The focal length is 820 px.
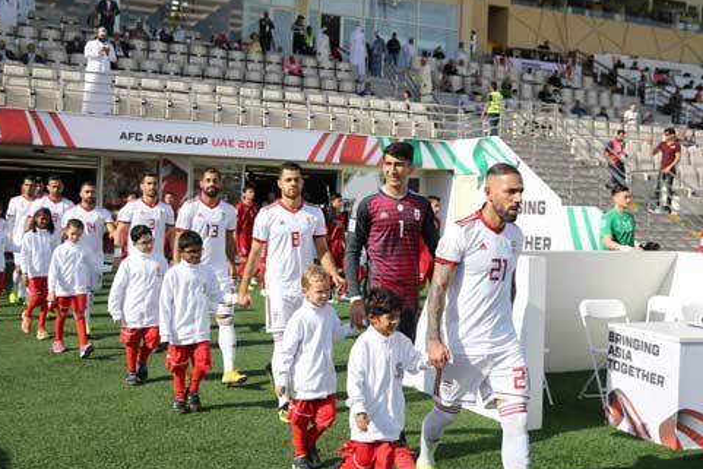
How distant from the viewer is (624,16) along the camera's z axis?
3882cm

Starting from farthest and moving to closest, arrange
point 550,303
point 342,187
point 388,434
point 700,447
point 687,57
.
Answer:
1. point 687,57
2. point 342,187
3. point 550,303
4. point 700,447
5. point 388,434

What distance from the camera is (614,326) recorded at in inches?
258

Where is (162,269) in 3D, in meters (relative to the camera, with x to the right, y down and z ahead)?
(-1.80, 0.33, 7.94)

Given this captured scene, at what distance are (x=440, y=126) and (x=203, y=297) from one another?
692 inches

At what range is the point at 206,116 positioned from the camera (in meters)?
19.9

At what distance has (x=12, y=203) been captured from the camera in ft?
41.9

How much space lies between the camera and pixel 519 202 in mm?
4462

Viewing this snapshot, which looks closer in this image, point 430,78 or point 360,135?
point 360,135

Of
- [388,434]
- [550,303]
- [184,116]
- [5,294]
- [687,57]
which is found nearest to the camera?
[388,434]

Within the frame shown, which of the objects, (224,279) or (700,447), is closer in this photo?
(700,447)

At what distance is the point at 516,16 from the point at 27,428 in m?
33.3

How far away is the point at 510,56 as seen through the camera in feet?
110

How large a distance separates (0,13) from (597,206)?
16.5m

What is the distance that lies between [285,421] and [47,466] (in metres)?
1.79

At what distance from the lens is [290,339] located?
5.09 metres

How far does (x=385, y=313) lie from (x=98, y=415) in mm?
3006

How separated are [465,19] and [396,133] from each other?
518 inches

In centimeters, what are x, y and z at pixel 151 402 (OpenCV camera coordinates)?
(-167, 140, 693)

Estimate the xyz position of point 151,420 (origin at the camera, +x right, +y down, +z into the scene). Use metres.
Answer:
(-1.53, 1.42, 6.37)

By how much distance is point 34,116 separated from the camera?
1801 centimetres

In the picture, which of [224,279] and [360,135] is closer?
[224,279]

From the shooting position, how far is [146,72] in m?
22.0
